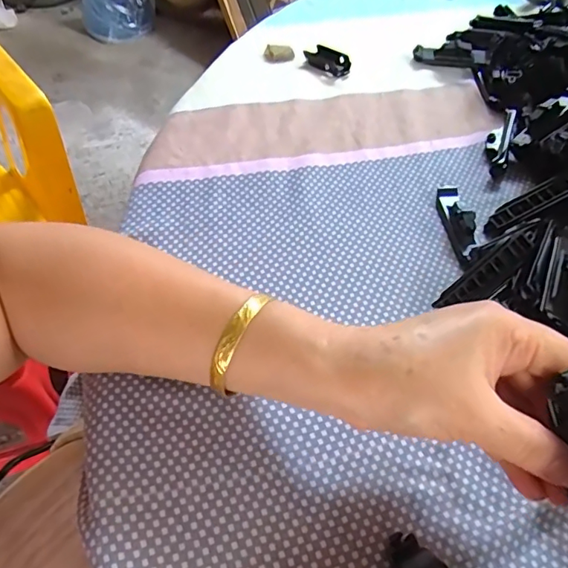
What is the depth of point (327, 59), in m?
0.471
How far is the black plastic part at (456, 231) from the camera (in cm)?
36.4
